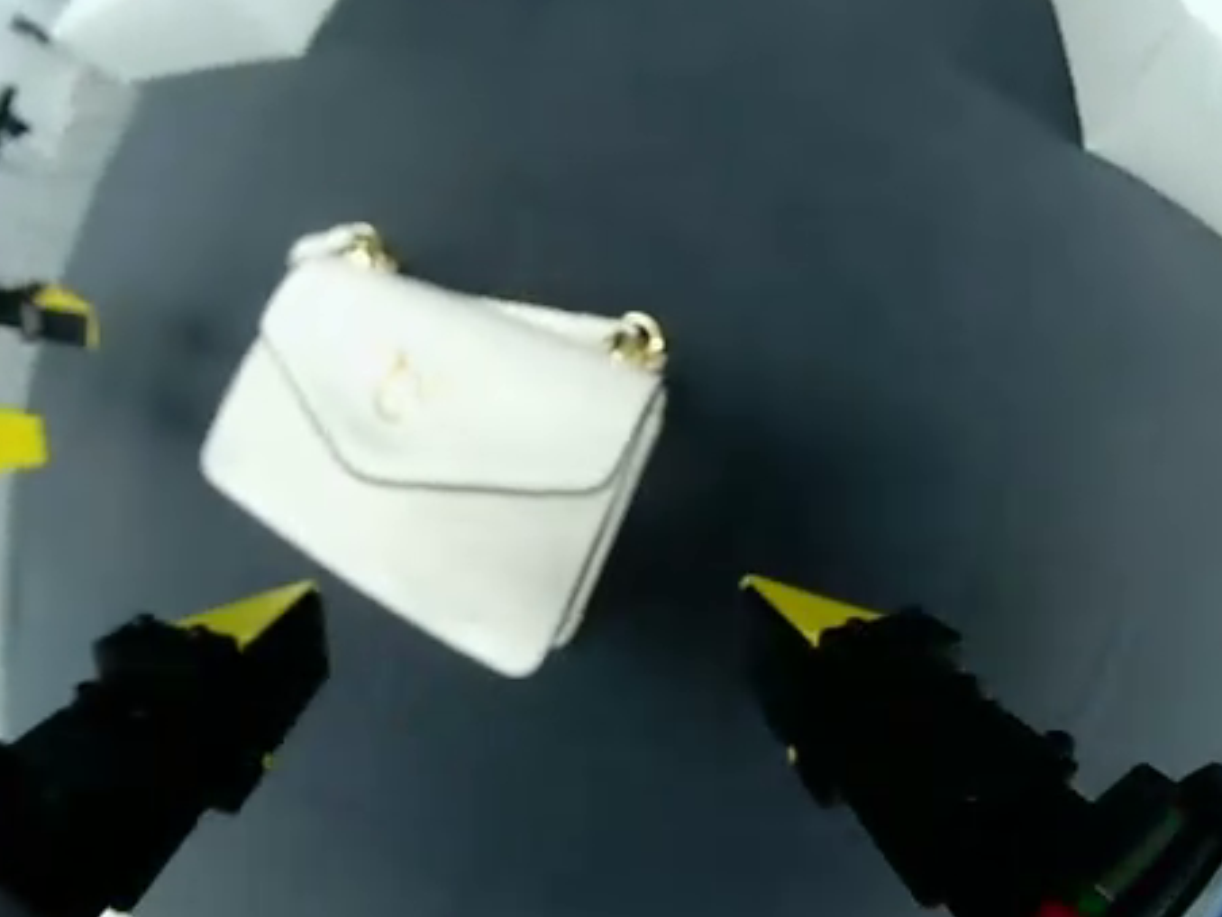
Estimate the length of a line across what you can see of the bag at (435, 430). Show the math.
Actual size ~ 13.8 cm
Edges: (365, 595), (491, 299)
Size in pixels = sqrt((491 - 365)**2 + (595 - 299)**2) = 322 px
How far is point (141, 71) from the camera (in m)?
0.495
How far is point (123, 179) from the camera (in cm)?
47.0
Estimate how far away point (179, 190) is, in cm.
42.2
